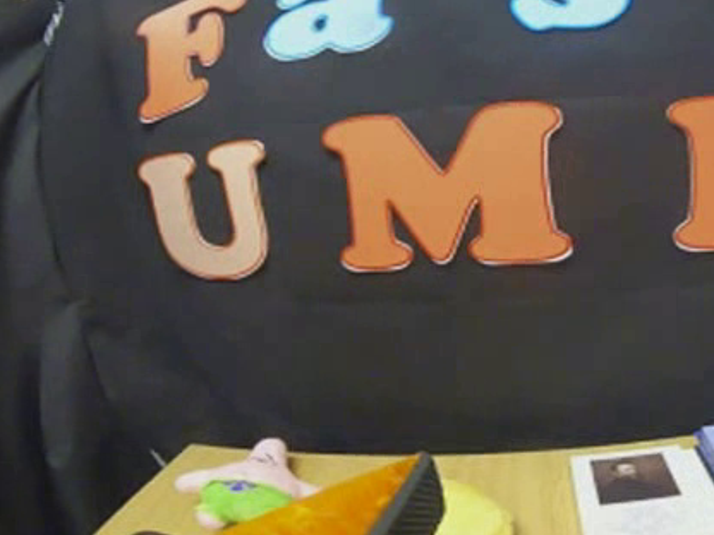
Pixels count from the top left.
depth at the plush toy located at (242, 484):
0.70 metres.
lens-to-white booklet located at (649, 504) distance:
0.60 metres.
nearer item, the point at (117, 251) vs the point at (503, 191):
The point at (503, 191).
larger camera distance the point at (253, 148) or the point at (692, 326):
The point at (253, 148).
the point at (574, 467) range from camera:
0.74 metres.
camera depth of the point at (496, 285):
0.85 metres.
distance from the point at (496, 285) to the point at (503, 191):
0.17 metres.
